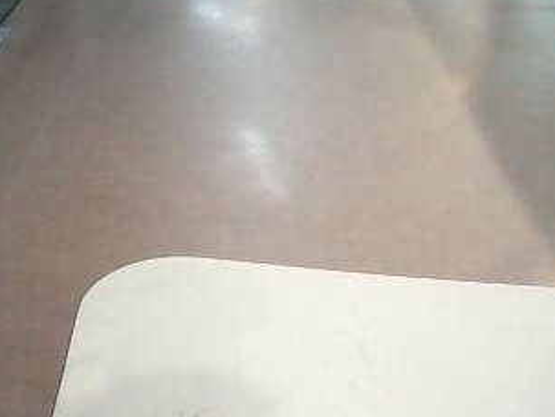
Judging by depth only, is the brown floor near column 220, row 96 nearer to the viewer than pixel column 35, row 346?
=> no
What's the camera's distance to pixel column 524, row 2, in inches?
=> 143.1 inches
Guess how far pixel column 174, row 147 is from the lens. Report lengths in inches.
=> 90.4 inches
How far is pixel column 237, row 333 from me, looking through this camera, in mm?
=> 376 millimeters
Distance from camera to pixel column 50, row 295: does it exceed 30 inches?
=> yes
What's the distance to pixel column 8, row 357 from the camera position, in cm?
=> 151.1 centimeters
